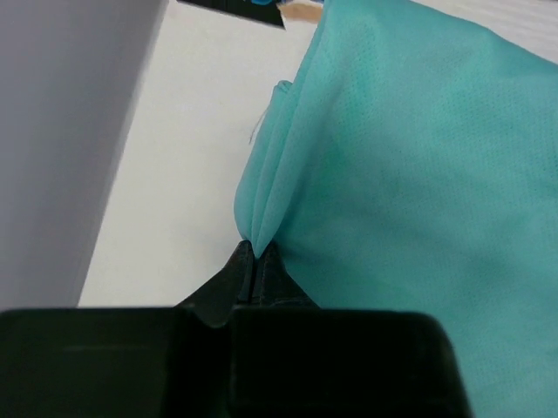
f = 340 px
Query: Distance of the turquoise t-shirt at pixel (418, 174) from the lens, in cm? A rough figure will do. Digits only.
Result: 15
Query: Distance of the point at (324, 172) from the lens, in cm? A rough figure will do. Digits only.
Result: 16
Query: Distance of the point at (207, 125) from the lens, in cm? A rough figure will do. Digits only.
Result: 20
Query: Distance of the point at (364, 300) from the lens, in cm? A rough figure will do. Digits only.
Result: 16
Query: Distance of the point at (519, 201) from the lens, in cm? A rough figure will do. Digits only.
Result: 14
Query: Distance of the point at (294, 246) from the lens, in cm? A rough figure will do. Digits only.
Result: 16
